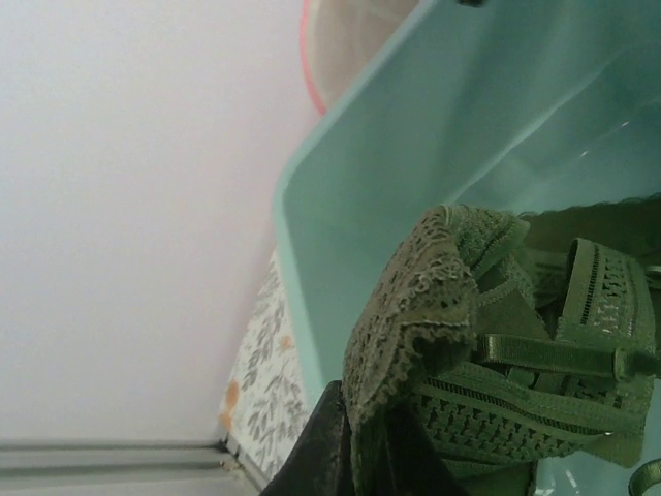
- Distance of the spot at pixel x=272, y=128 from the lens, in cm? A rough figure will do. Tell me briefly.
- Its depth is about 51 cm.
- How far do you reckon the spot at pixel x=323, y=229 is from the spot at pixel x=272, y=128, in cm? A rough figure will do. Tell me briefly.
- ~29 cm
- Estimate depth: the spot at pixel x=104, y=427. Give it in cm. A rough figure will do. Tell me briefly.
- About 46 cm.
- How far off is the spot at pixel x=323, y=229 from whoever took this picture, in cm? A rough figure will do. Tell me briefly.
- About 25 cm from the camera.
